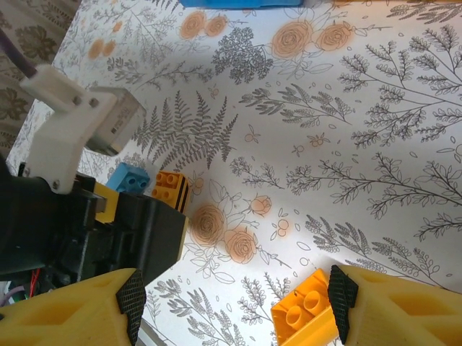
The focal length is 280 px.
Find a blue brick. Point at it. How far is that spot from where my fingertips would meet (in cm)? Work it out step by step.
Where the fingertips would meet: at (236, 280), depth ~ 9.3 cm
Blue brick: at (128, 178), depth ~ 29.6 cm
Ahead = object depth - fingertip depth = 29.6 - 9.3 = 20.3 cm
Right of the fingertips ~ -11.1 cm
Down from the fingertips ~ -3.0 cm
Distance = sqrt(ahead**2 + right**2 + down**2) = sqrt(20.3**2 + (-11.1)**2 + (-3.0)**2) = 23.3 cm
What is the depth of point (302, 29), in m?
0.266
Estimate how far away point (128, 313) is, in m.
0.080
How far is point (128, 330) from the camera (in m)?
0.080
